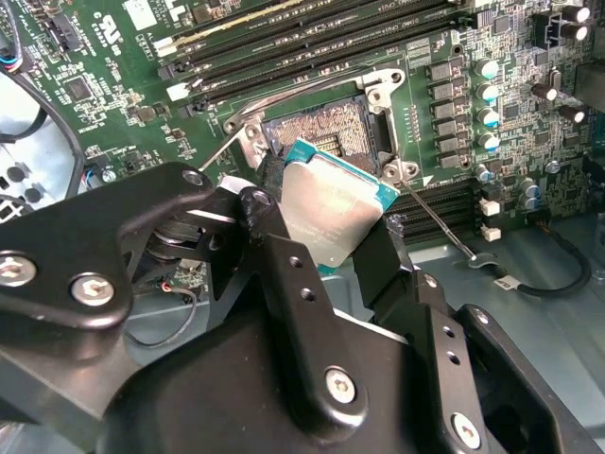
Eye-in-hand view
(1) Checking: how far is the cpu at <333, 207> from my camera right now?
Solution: 14.4 cm
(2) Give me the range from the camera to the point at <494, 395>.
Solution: 9.8 cm
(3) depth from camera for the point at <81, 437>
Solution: 5.6 cm
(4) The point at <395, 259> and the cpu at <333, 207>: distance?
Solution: 3.1 cm
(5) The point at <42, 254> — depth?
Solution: 6.2 cm
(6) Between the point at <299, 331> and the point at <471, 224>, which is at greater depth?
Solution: the point at <471, 224>
